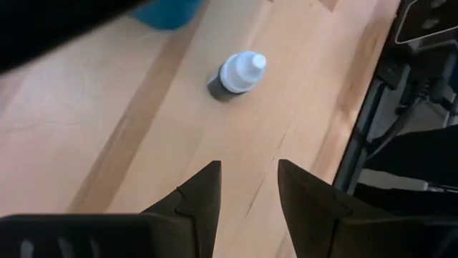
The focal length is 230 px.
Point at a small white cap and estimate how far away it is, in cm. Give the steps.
Position in the image: (242, 72)
Edges: (230, 57), (256, 83)
Size in pixels = sqrt((256 - 230)**2 + (83 - 57)**2) = 37 px
Physical size ~ 1.7 cm
Distance = focal length * physical size / size in pixels = 230 * 1.7 / 37 = 10.6 cm
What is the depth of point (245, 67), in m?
0.102
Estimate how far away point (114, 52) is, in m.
0.123
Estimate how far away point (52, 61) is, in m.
0.113
